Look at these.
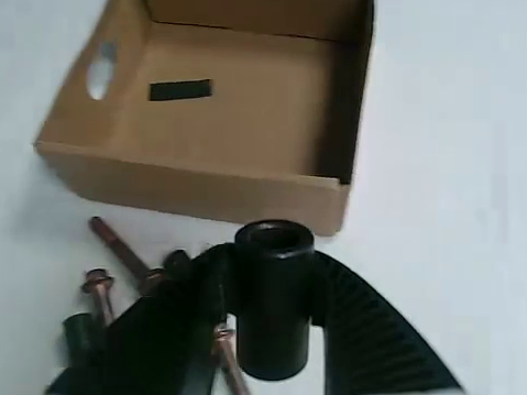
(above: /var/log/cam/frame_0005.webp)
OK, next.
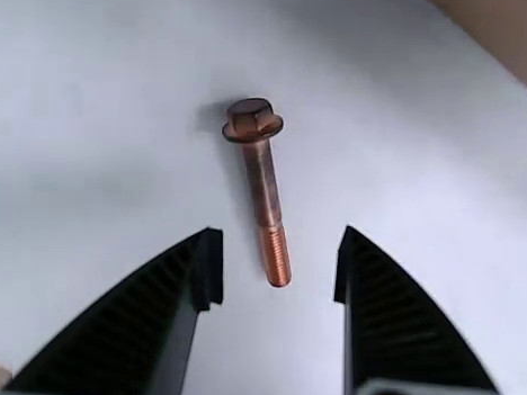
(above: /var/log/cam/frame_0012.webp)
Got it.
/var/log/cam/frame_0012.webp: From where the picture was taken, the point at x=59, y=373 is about 86 millimeters away.
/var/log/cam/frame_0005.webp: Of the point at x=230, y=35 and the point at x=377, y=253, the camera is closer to the point at x=377, y=253.
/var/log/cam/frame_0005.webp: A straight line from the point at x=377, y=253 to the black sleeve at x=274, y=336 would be 193 millimeters long.
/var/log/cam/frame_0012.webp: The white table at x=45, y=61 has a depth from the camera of 171 millimeters.
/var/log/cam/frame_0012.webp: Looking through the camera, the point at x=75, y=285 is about 201 millimeters away.
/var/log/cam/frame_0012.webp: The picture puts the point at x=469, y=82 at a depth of 195 millimeters.
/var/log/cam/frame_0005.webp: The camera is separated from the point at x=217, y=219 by 334 millimeters.
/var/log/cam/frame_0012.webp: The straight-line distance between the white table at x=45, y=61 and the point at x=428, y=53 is 137 millimeters.
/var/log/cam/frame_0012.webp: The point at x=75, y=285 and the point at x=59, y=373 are 122 millimeters apart.
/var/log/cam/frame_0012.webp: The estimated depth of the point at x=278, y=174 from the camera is 197 millimeters.
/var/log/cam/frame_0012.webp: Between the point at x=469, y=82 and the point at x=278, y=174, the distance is 80 millimeters.
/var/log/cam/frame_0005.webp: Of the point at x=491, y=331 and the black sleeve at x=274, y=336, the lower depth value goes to the black sleeve at x=274, y=336.
